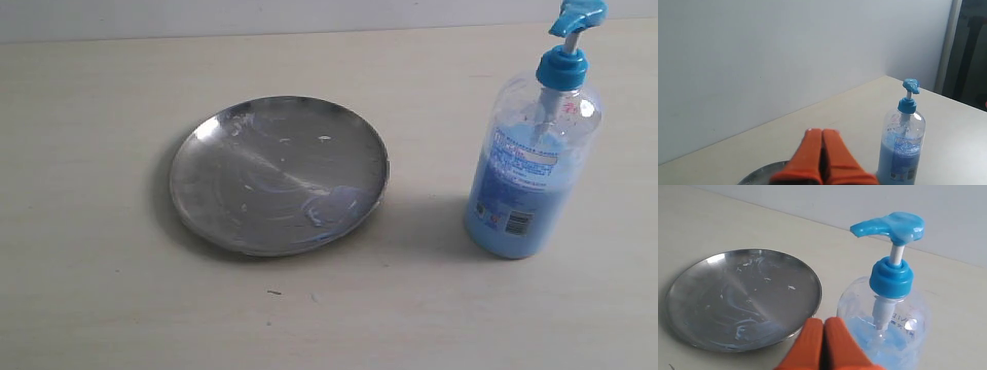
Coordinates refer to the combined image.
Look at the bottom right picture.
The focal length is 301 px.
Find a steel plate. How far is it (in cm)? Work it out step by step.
Location: (742, 298)
Edge pixels: (666, 307), (821, 294)
Size in the image = sqrt((821 - 666)^2 + (307 - 294)^2) = 156 px
True size ≈ 25.6 cm
Distance from the camera = focal length * true size / size in the image = 301 * 25.6 / 156 = 49.4 cm
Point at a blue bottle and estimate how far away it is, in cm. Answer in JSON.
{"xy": [887, 324], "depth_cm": 26.2}
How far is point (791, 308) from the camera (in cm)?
51.9
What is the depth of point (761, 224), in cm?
75.6
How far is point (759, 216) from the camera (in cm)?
78.8
